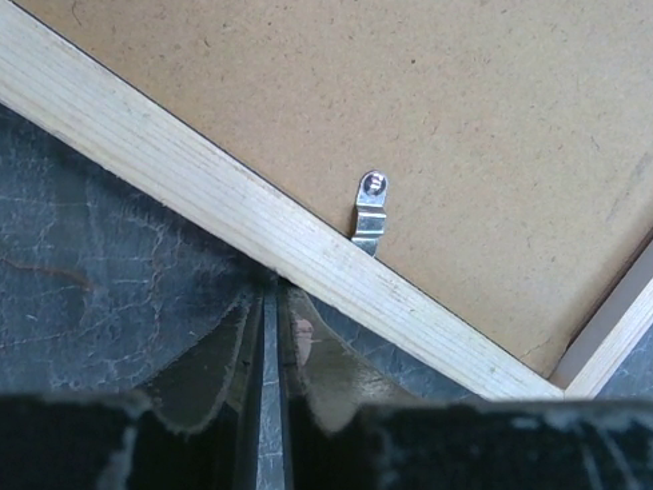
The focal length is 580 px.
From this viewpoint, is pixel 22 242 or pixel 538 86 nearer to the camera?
pixel 22 242

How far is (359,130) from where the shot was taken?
0.14 m

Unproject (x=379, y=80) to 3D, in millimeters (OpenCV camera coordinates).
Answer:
(12, -39, 136)

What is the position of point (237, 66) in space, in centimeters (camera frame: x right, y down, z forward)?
(-1.9, -3.8, 12.1)

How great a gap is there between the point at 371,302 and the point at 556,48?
0.08m

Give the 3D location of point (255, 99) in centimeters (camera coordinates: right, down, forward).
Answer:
(-1.6, -3.2, 12.5)

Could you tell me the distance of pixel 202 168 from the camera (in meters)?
0.12

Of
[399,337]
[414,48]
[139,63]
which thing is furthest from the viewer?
[399,337]

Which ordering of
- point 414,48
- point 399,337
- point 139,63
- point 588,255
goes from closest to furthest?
1. point 139,63
2. point 414,48
3. point 399,337
4. point 588,255

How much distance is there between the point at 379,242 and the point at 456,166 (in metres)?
0.03

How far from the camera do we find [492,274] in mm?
176

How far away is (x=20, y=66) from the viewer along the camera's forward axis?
97mm

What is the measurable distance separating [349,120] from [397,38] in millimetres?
22

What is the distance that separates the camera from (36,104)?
10.0 centimetres

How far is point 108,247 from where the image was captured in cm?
13.2

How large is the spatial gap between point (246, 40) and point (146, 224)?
4.8 cm

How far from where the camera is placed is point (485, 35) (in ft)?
0.47

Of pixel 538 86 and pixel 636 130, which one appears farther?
pixel 636 130

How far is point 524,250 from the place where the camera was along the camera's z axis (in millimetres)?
177

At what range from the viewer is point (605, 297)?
20.1cm

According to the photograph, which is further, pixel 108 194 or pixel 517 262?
pixel 517 262
